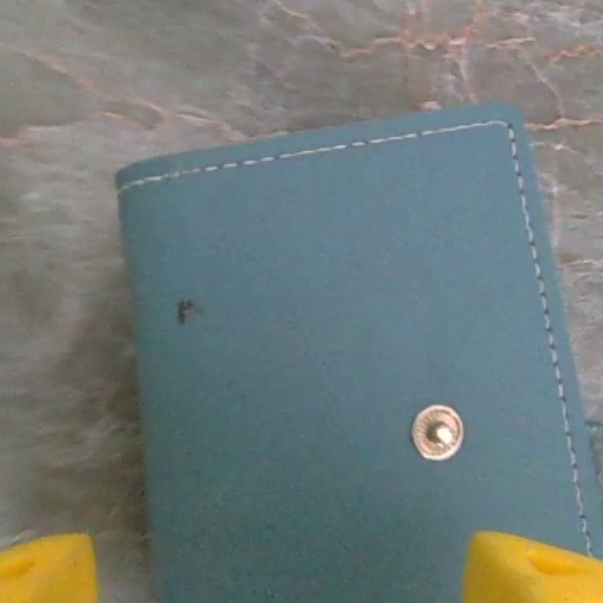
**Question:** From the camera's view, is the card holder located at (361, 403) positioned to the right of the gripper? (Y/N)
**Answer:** Y.

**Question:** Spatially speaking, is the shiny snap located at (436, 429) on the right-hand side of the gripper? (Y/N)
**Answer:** Y.

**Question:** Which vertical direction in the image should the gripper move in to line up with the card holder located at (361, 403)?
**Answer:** Up.

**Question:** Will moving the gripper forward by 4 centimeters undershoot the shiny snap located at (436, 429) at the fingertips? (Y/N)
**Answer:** N.

